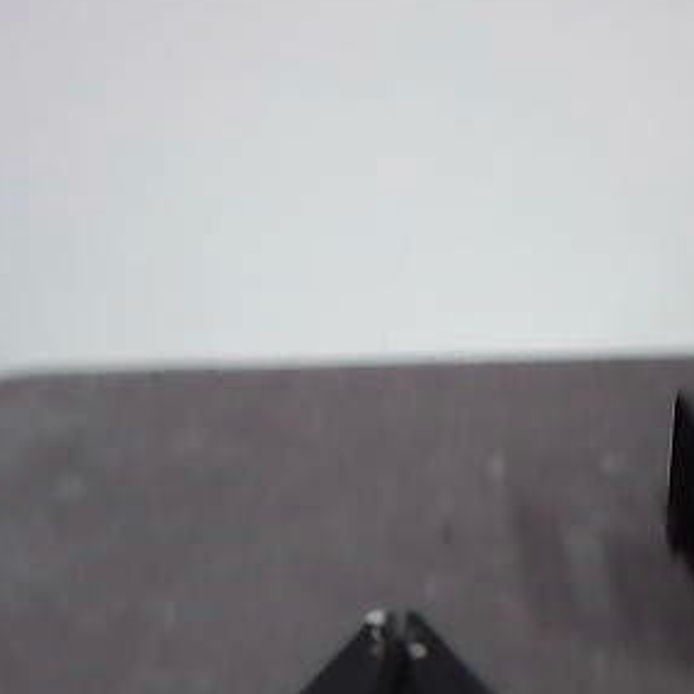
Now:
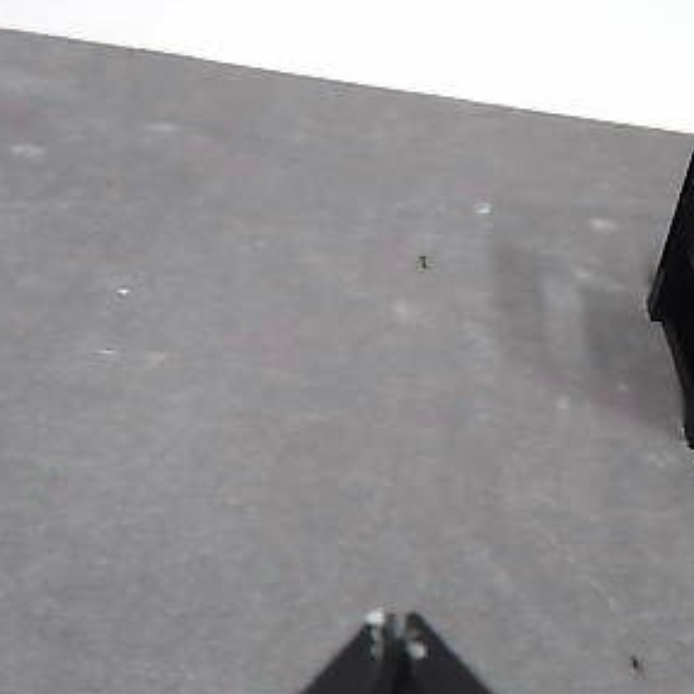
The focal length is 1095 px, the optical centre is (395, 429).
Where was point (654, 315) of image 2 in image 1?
[674, 550]
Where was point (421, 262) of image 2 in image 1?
[445, 533]
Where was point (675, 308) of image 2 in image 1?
[692, 542]
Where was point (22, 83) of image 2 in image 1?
[63, 420]
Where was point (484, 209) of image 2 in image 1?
[499, 467]
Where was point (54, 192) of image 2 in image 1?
[99, 525]
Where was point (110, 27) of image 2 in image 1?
[136, 353]
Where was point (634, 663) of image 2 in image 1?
out of view
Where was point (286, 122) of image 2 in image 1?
[304, 413]
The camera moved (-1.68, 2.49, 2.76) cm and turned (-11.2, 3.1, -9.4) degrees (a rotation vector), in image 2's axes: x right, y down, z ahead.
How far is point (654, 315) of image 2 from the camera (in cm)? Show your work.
Match in image 1: (674, 550)
Lens distortion: small
Corrected for the turn = (674, 550) rotated by (11.2, -3.1, 9.4) degrees = (605, 374)
Parallax in y = 374 - 315 = 59 px
Pixels from centre = 374 - 429 = -55 px
Depth = (focal length × move down - pixels from centre × move ahead) / parallax = (1095 × 2.49 - (-55) × 2.76) / 59 = (2726.55 - (-151.8)) / 59 = 2878.35 / 59 = 48.8 cm
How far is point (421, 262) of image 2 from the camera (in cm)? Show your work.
Match in image 1: (445, 533)
Lens distortion: small
Corrected for the turn = (445, 533) rotated by (11.2, -3.1, 9.4) degrees = (386, 321)
Parallax in y = 321 - 262 = 59 px
Pixels from centre = 321 - 429 = -108 px
Depth = (focal length × move down - pixels from centre × move ahead) / parallax = (1095 × 2.49 - (-108) × 2.76) / 59 = (2726.55 - (-298.08)) / 59 = 3024.63 / 59 = 51.3 cm
